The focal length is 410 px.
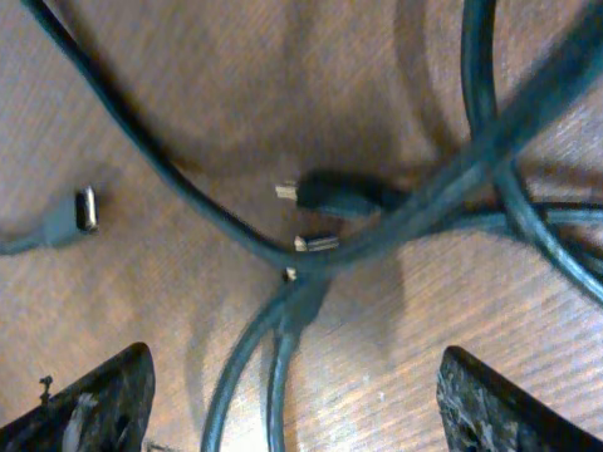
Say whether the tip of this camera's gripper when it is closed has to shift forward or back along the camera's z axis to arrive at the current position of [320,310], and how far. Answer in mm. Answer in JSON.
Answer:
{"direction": "forward", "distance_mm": 33}

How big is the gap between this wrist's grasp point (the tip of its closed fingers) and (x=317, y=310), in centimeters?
3.4

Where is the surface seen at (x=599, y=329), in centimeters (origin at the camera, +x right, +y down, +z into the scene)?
(7.4, 2.6, 10.2)

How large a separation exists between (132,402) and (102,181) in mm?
89

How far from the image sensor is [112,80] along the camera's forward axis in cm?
13.1

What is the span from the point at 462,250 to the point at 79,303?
0.484 ft

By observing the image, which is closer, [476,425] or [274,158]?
[476,425]

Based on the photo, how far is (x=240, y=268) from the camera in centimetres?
13.4

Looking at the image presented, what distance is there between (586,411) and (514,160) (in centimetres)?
7.1

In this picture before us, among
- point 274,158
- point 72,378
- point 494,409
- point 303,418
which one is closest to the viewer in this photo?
point 494,409

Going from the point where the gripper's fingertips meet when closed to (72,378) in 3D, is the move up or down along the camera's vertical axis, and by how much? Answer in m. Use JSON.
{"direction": "down", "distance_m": 0.034}

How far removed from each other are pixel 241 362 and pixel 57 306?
0.09 metres

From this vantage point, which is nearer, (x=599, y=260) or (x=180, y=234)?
(x=599, y=260)

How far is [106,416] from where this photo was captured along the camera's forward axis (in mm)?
71

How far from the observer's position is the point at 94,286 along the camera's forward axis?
0.525ft

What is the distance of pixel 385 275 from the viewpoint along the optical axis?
117mm

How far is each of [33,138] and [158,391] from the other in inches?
4.28

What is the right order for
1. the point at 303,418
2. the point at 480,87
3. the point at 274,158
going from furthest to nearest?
the point at 303,418 → the point at 274,158 → the point at 480,87

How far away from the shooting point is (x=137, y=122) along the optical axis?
0.13m

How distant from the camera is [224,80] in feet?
0.39

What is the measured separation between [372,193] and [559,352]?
0.209 feet

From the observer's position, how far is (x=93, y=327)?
16.7 cm

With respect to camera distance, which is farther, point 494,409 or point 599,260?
point 599,260

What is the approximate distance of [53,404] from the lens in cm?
6.5

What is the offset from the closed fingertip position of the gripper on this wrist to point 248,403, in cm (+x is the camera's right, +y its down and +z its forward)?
(-1.8, 3.0, 5.4)

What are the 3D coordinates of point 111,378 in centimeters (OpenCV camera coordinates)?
(-3.5, 2.8, 7.4)

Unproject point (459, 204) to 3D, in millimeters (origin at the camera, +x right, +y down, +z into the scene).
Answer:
(40, -6, 104)
